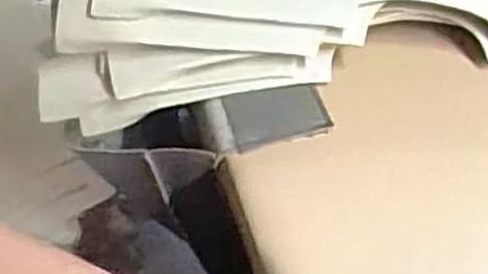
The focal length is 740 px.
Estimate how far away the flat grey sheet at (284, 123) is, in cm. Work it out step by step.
Edge pixels: (228, 125), (324, 104)
True span ≈ 6.1 cm
Span in pixels = √((324 - 228)² + (125 - 104)²) = 98 px
Depth = focal length · true span / span in pixels = 740 · 6.1 / 98 = 46.1 cm
